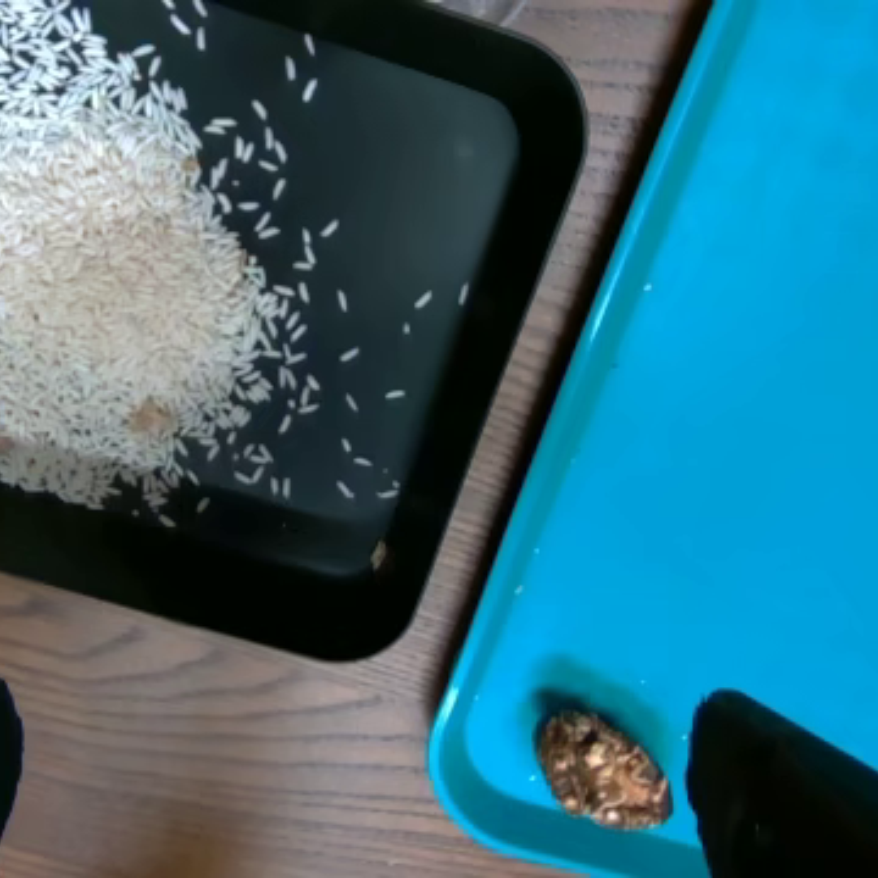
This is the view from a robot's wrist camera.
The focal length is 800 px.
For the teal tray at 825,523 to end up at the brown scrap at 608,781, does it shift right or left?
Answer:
left
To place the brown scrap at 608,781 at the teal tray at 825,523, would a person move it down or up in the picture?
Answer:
up
